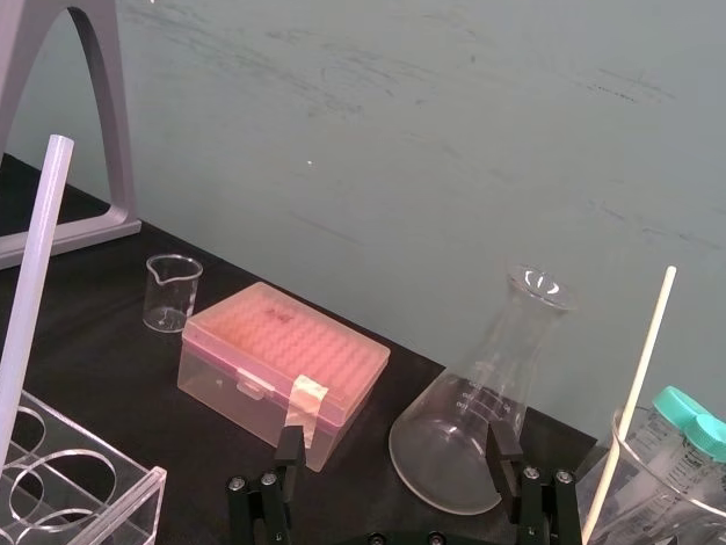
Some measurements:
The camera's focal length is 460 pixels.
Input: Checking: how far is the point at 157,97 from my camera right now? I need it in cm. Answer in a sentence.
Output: The point at 157,97 has a depth from the camera of 74.8cm.
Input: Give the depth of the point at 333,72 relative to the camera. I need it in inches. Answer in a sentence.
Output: The distance between the lens and the point at 333,72 is 25.1in.
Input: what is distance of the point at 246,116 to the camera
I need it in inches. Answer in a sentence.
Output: The distance between the lens and the point at 246,116 is 27.7in.
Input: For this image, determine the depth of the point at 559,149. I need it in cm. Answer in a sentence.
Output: Measured from the camera, the point at 559,149 is 57.2cm away.
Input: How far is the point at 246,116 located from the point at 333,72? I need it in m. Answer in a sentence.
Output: The estimated distance from the point at 333,72 to the point at 246,116 is 0.157m.
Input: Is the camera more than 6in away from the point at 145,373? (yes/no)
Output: Yes
